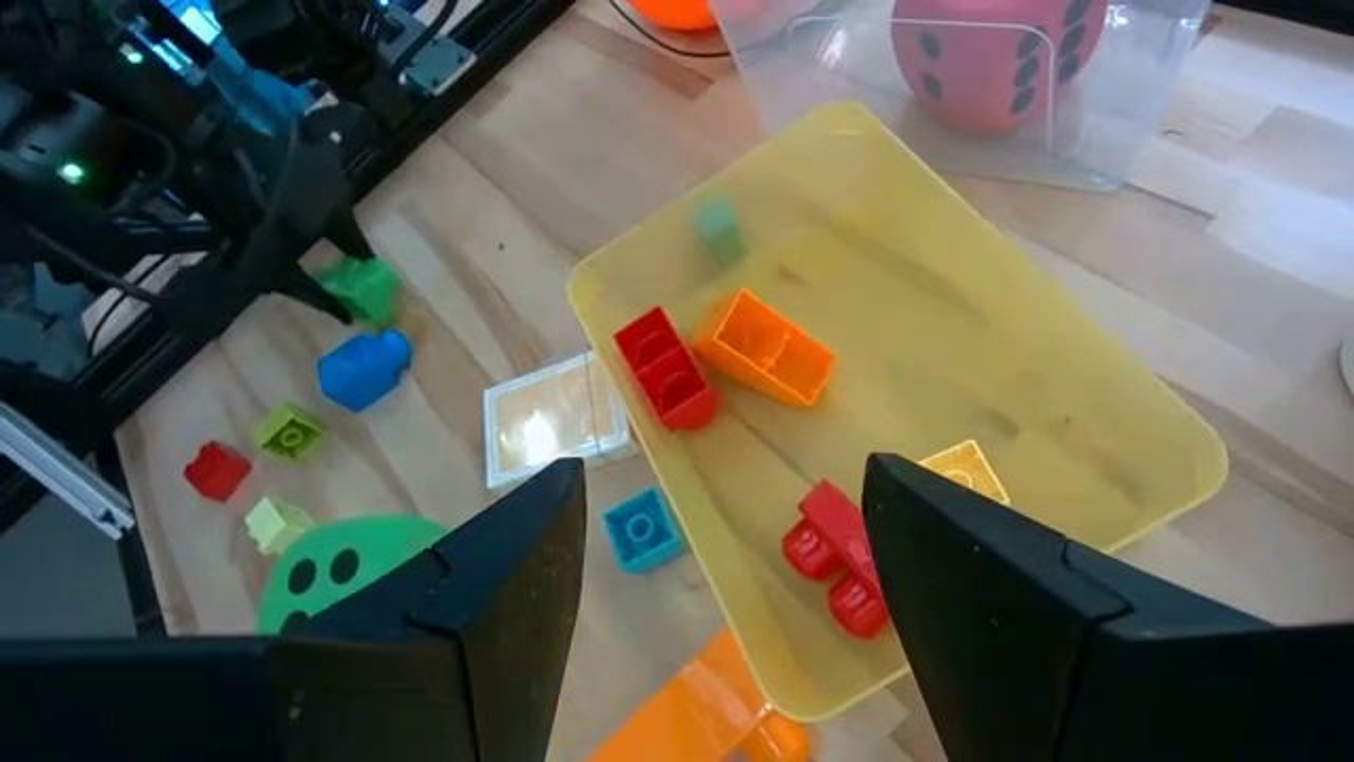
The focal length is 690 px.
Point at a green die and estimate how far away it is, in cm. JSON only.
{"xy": [345, 553], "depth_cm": 33.1}
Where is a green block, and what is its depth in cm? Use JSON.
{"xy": [360, 282], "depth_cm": 48.6}
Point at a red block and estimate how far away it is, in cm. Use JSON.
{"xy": [218, 468], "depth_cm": 48.2}
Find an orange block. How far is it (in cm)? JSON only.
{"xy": [754, 346], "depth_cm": 35.7}
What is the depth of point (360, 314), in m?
0.497
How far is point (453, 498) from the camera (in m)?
0.422
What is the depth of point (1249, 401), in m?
0.298
